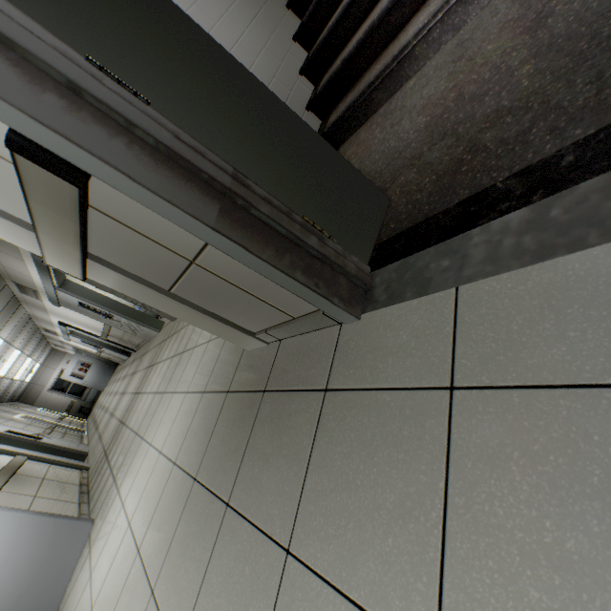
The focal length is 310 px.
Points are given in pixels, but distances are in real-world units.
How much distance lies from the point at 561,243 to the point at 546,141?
38 centimetres

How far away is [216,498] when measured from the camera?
1431mm

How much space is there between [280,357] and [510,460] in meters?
1.12

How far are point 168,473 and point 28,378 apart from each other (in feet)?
60.8

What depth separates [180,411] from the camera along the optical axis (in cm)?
259

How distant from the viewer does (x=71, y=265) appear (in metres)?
1.42

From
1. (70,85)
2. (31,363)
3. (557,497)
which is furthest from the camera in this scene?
(31,363)

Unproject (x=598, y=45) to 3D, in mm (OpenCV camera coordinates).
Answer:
(845, -751, 882)

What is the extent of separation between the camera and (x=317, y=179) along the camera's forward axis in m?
1.20

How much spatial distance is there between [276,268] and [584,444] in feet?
2.74

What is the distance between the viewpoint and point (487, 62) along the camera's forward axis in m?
1.31

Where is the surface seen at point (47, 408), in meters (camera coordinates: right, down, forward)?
(-14.08, 5.60, 16.66)

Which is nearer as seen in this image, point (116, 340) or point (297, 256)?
point (297, 256)

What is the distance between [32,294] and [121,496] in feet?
22.8

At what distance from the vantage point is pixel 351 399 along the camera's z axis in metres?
1.02

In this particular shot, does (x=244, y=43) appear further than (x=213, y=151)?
Yes

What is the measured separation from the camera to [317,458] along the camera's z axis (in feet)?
3.34

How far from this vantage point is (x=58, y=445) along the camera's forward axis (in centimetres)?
697

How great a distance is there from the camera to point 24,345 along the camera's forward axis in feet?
37.0

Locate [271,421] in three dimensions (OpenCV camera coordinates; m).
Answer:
(-0.15, 0.52, 1.36)

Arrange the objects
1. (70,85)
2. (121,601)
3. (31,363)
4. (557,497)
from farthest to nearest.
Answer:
(31,363) → (121,601) → (70,85) → (557,497)

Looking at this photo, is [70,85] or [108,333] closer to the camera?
[70,85]

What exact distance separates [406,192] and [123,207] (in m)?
1.10
